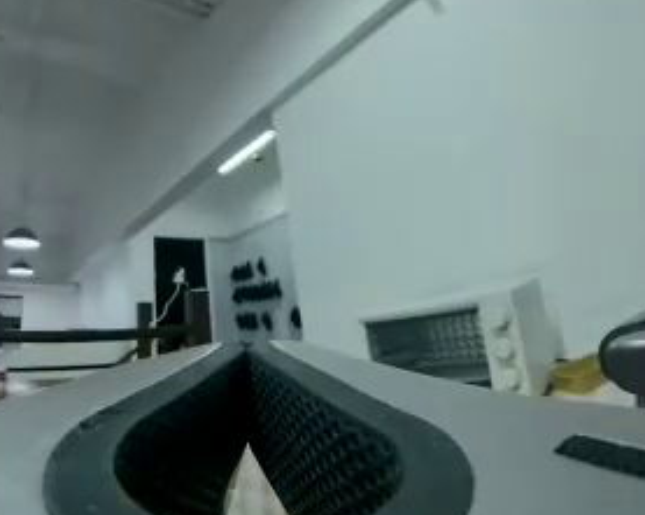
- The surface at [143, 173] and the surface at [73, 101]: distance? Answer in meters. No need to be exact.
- roughly 1.29 meters
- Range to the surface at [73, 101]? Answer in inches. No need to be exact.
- roughly 116 inches
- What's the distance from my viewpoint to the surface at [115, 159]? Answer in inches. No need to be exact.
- roughly 152 inches
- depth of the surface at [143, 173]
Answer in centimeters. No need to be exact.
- roughly 306 centimeters
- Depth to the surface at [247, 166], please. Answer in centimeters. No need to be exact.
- roughly 452 centimeters
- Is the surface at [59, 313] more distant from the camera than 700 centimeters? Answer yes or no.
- no
